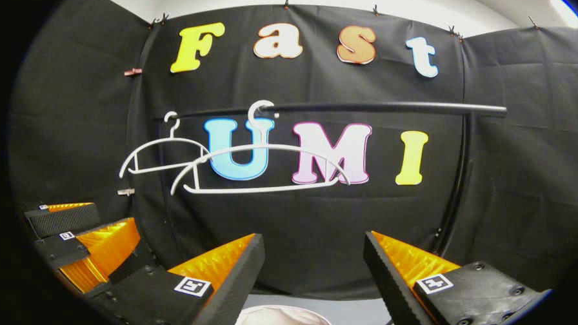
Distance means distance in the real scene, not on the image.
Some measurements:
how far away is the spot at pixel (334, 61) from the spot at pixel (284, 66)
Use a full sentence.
The distance of the spot at pixel (284, 66) from the spot at pixel (334, 61) is about 24.0 centimetres.
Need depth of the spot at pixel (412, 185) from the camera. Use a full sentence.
The camera is separated from the spot at pixel (412, 185) by 90.5 centimetres.
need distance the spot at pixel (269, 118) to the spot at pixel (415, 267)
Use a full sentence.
In the real scene, the spot at pixel (269, 118) and the spot at pixel (415, 267) are separated by 86.0 centimetres, point to point.
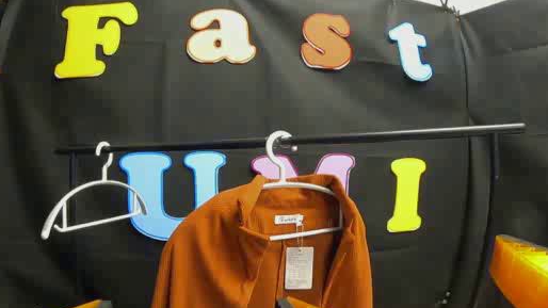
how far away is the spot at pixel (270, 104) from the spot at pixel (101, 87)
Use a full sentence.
The distance of the spot at pixel (101, 87) from the spot at pixel (270, 104) is about 56.2 centimetres.
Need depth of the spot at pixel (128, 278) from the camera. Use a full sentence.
The camera is separated from the spot at pixel (128, 278) by 95.8 centimetres.
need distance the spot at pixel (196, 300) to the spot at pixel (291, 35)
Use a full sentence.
In the real scene, the spot at pixel (196, 300) and the spot at pixel (291, 35) are separated by 102.7 centimetres, point to point.
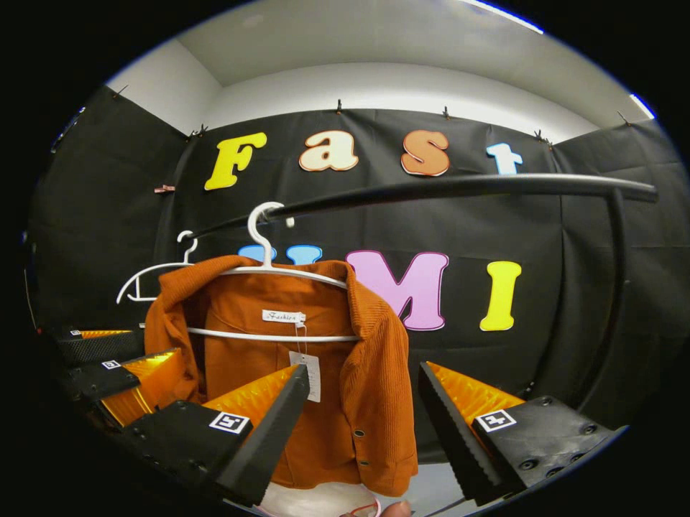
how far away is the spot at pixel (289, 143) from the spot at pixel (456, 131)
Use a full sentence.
The distance of the spot at pixel (456, 131) from the spot at pixel (289, 143) is about 75.2 centimetres.
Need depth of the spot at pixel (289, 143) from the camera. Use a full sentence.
The camera is separated from the spot at pixel (289, 143) by 84.4 centimetres.
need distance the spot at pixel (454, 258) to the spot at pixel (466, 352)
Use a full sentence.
In the real scene, the spot at pixel (454, 258) and the spot at pixel (466, 352) are separated by 40.6 centimetres, point to point.
